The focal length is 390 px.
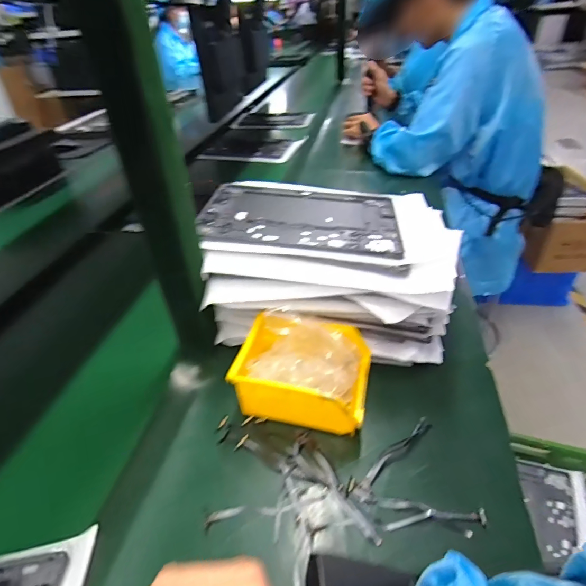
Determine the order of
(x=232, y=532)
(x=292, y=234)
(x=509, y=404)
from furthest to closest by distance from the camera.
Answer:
1. (x=509, y=404)
2. (x=292, y=234)
3. (x=232, y=532)

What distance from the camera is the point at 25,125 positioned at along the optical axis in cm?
103.5

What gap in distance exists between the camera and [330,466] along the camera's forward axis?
15.40 inches

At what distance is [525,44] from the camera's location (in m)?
0.85

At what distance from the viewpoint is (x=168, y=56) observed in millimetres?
2235

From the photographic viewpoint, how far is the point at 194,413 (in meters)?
0.44

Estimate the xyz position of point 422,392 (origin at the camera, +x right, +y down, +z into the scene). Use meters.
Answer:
(0.158, 0.122, 0.478)

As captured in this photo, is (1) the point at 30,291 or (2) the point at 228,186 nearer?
(2) the point at 228,186

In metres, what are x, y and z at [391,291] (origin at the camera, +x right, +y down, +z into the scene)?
(0.110, -0.001, 0.435)

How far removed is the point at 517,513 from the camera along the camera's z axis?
35.3 centimetres

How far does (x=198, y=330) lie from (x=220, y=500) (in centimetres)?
18.6

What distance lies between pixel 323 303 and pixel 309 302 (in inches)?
0.65

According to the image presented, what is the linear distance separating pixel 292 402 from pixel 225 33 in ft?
4.27

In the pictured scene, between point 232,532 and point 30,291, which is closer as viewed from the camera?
point 232,532

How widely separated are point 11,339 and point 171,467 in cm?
38.6

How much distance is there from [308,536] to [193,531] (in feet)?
0.34

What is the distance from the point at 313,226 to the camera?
50.3 centimetres

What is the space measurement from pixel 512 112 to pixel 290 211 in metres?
0.70

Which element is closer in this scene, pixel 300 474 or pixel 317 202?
pixel 300 474

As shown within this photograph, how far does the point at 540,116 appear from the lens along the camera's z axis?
3.046 feet

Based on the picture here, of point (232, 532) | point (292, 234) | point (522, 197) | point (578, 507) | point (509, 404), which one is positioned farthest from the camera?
point (509, 404)

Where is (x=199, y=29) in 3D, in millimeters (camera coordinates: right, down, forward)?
(-275, -770, 1144)

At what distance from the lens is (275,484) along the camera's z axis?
14.82 inches
